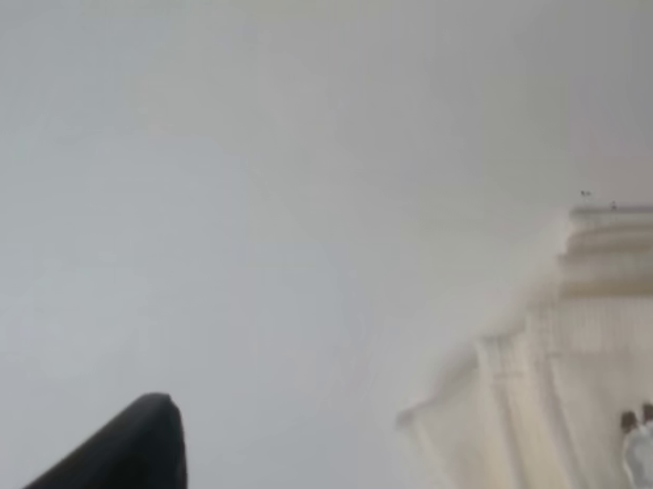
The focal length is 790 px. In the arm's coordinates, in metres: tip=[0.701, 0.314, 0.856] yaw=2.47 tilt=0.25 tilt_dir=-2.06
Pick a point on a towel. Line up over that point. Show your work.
Towel: at (636, 340)
Where the gripper would land: (434, 279)
Error right in the picture ≈ 0.055 m
Error up in the picture ≈ -0.016 m
Picture right, in the arm's axes = (cos(yaw), sin(yaw)) = (cos(2.47), sin(2.47)) = (-0.783, 0.622)
Picture up, in the arm's axes = (-sin(yaw), cos(yaw)) = (-0.622, -0.783)
Move = error right × picture right + error up × picture up = 0.055 × (-0.783, 0.622) + (-0.016) × (-0.622, -0.783) = (-0.033, 0.047) m
New position = tip + move = (0.701, 0.314) + (-0.033, 0.047) = (0.668, 0.361) m
Distance to move = √((-0.033)² + 0.047²) = 0.057 m
Already lined up (within 0.02 m)? 0.057 ≥ 0.02, so no
